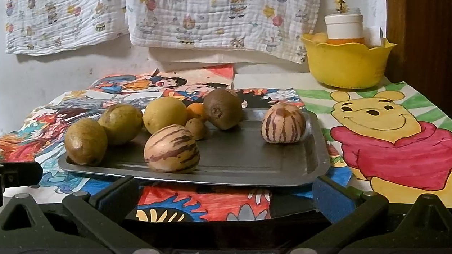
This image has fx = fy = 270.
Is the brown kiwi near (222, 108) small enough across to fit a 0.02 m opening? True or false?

false

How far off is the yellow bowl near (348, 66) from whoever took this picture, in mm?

472

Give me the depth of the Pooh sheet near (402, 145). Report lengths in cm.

29.3

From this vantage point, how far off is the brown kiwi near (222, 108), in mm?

349

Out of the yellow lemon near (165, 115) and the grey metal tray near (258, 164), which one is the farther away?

yellow lemon

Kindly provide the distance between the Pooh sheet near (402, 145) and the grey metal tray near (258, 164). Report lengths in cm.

19.6

